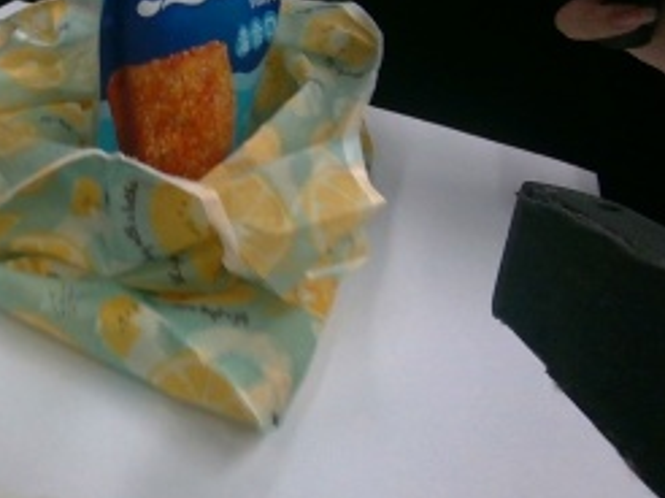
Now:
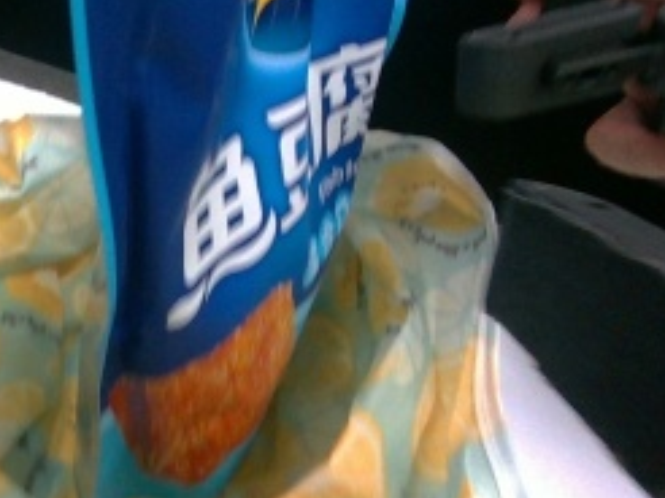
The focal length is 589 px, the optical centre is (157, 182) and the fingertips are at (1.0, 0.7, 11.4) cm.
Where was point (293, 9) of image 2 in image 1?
out of view
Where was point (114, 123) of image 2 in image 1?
out of view
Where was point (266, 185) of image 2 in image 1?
out of view
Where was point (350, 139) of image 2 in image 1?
out of view
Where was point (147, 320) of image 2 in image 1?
[125, 1]
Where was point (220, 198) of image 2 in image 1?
out of view
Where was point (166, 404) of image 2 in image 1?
[142, 91]
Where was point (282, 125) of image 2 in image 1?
out of view
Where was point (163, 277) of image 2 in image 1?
out of view
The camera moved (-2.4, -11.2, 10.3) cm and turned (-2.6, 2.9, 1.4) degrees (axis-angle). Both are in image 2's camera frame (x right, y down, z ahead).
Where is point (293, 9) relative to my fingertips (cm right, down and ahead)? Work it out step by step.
Same point in image 1: out of view, so can't triangulate
Depth ≈ 15.1 cm
Right of the camera = (x - centre x) * depth / focal length = (293 - 157) * 15.1 / 589 = 3.5 cm
Down from the camera = (y - centre y) * depth / focal length = (9 - 182) * 15.1 / 589 = -4.4 cm
Offset = (right, down, depth) - fingertips = (3.5, -4.4, 15.1) - (1.0, 0.7, 11.4) = (2.5, -5.1, 3.7) cm
Is that point where the fingertips would close? no
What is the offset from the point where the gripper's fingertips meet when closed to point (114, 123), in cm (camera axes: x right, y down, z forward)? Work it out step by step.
Same point in image 1: out of view, so can't triangulate
Depth ≈ 10.6 cm
Right of the camera = (x - centre x) * depth / focal length = (114 - 157) * 10.6 / 589 = -0.8 cm
Down from the camera = (y - centre y) * depth / focal length = (123 - 182) * 10.6 / 589 = -1.1 cm
Offset = (right, down, depth) - fingertips = (-0.8, -1.1, 10.6) - (1.0, 0.7, 11.4) = (-1.8, -1.8, -0.8) cm
Is that point where the fingertips would close? no
